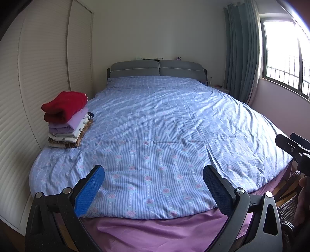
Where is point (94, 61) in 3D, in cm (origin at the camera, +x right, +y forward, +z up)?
(-124.6, 195.8, 146.8)

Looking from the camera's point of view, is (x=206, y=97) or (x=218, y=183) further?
(x=206, y=97)

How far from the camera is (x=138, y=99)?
0.963 meters

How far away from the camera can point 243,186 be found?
0.291 metres

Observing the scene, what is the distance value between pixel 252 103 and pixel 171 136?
79.38 inches

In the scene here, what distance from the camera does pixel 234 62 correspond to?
1681 millimetres

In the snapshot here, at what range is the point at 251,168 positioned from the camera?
35.4 cm

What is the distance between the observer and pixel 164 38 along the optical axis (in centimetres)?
186.7

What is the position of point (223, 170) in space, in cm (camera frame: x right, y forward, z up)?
(25.3, 36.4, -14.2)

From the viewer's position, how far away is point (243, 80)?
5.296ft

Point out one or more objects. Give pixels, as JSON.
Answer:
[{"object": "cream slatted wardrobe doors", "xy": [45, 77]}]

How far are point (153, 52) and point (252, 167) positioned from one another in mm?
2433

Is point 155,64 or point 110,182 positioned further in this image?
point 155,64

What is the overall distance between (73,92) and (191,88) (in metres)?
1.385

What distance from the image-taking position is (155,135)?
1.772ft

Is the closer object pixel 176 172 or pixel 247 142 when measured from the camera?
pixel 176 172

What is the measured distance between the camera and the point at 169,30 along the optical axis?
176.9 centimetres

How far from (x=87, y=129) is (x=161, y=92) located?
2.703 feet
